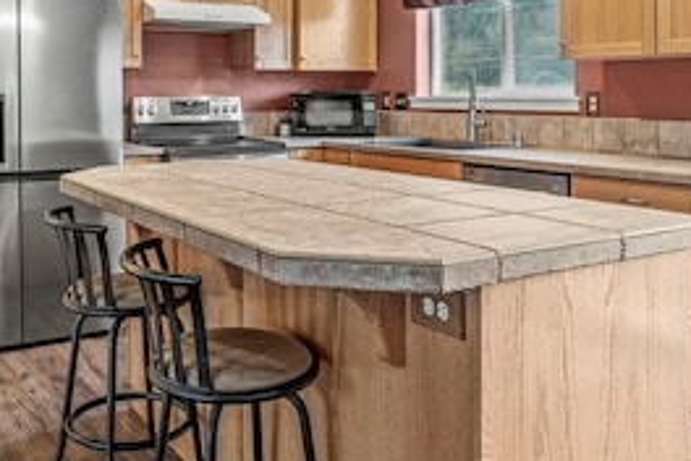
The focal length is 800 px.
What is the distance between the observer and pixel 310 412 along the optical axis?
6.60 feet

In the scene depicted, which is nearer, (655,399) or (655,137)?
(655,399)

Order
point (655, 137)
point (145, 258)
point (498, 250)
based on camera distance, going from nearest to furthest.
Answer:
point (498, 250) → point (145, 258) → point (655, 137)

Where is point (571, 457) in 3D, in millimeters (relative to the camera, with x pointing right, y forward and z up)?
(412, 1661, -412)

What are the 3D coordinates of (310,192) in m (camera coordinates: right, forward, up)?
(-0.10, 2.16, 0.11)

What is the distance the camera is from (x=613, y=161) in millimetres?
3455

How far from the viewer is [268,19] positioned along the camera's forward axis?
4.80 m

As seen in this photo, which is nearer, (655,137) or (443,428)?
(443,428)

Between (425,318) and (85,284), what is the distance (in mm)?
1198

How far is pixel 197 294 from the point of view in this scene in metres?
1.65

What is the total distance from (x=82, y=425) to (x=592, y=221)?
80.5 inches

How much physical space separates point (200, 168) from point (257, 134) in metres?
2.68

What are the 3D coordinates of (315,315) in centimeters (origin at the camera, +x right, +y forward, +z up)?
(-8, 197, -19)

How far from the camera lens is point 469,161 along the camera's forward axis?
3789 millimetres

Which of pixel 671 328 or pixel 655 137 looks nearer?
pixel 671 328

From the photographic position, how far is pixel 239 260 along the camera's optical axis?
151cm

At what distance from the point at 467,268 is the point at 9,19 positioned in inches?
115

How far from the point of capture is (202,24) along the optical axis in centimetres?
461

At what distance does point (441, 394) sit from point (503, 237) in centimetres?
31

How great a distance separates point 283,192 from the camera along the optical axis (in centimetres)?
215

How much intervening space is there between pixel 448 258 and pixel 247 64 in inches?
153

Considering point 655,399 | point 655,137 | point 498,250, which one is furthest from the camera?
point 655,137

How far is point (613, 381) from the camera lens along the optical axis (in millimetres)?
1710
